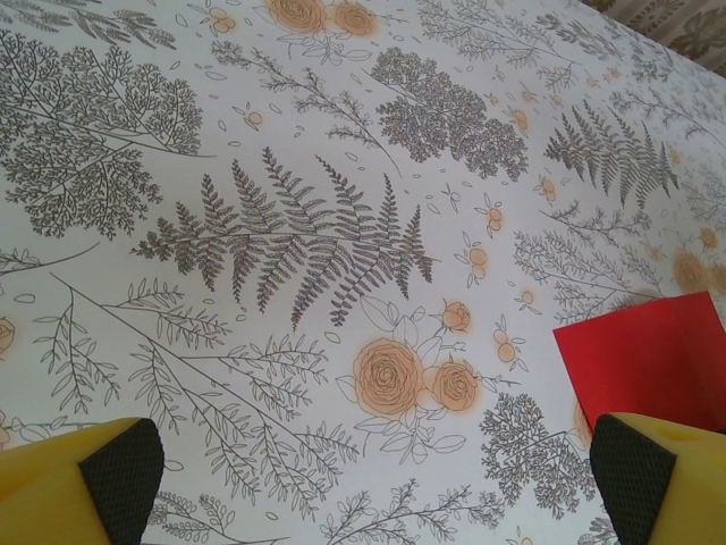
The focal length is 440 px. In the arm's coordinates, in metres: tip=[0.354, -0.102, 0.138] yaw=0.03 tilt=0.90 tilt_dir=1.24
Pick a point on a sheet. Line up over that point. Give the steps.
Sheet: pixel (647, 359)
Where the gripper would land: (264, 441)
Offset right in the picture: about 0.250 m
Offset up in the picture: about 0.050 m
Picture right, in the arm's axes = (cos(yaw), sin(yaw)) = (cos(0.03), sin(0.03)) = (1.000, 0.030)
Picture up, in the arm's axes = (-sin(yaw), cos(yaw)) = (-0.030, 1.000)
Move = offset right * picture right + offset up * picture up = 0.250 * (1.000, 0.030) + 0.050 * (-0.030, 1.000) = (0.248, 0.058) m
New position = tip + move = (0.354, -0.102) + (0.248, 0.058) = (0.602, -0.044) m
Length of the move = sqrt(0.248^2 + 0.058^2) = 0.255 m
Already lined up (within 0.02 m)? 0.255 >= 0.02, so no
